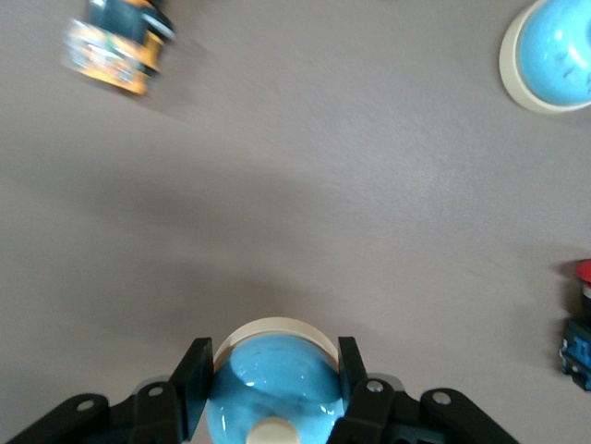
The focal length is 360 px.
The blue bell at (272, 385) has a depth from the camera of 134 mm.
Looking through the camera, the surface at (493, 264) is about 223 mm away.
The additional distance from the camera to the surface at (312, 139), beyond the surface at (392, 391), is 99 mm.
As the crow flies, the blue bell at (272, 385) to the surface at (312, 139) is 135 mm.
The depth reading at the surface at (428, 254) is 222 mm.
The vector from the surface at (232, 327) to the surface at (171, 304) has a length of 41 mm.
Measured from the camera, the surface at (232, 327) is 228 mm away.
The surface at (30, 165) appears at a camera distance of 211 mm.
